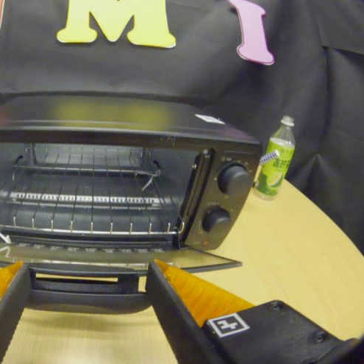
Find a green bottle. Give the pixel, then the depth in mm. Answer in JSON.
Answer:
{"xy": [278, 164], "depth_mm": 488}

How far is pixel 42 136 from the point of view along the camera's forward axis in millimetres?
183

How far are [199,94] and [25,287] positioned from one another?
711mm

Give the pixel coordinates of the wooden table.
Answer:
(296, 260)

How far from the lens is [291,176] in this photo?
3.152ft

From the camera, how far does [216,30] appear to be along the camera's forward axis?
0.636 meters

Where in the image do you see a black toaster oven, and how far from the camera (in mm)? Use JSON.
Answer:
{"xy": [97, 126], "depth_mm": 202}

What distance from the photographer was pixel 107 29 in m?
0.534

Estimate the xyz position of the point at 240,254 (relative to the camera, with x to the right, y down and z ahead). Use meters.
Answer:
(0.101, 0.126, 0.359)

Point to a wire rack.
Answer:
(84, 203)

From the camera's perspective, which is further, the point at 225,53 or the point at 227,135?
the point at 225,53

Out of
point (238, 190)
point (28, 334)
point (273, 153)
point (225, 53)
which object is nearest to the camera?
point (28, 334)

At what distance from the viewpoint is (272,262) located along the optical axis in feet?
1.169

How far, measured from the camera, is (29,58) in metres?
0.477

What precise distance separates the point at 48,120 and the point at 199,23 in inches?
27.24

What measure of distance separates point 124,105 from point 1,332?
0.327 meters

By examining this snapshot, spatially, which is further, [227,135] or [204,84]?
[204,84]

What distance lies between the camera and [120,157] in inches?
17.87

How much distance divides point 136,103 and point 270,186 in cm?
34.5

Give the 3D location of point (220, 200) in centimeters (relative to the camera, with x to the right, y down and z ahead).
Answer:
(4.6, 2.4, 28.2)

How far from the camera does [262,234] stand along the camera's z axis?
1.382ft
